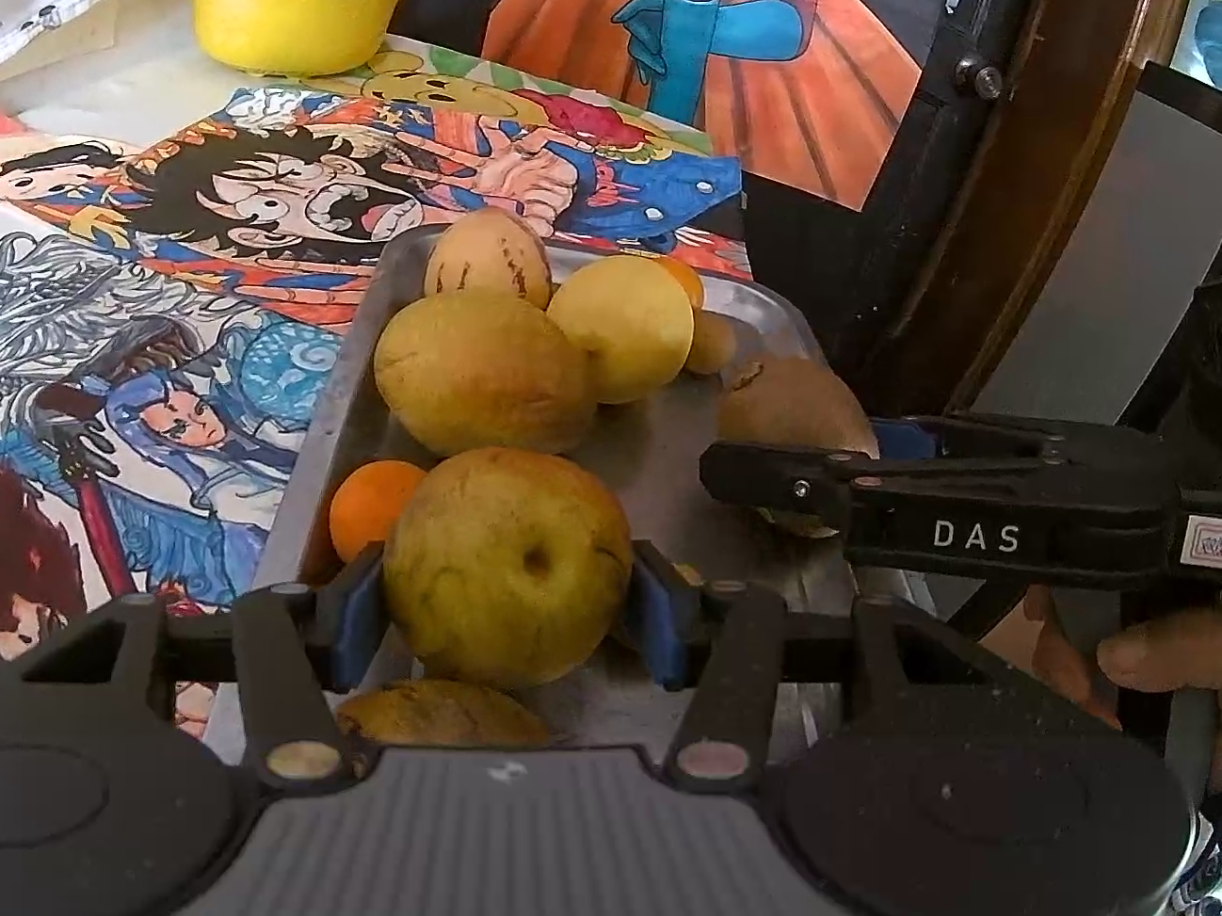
Width-wise, the yellow-green fruit @ x=505, y=560 comes in at 0.04 metres.
For the yellow-green fruit @ x=505, y=560 versus the tray, closer to the camera is the yellow-green fruit.
The camera sees the yellow bowl at a depth of 0.47 metres.
The tray @ x=641, y=450 lies at a distance from the yellow-green fruit @ x=505, y=560 of about 0.14 metres.
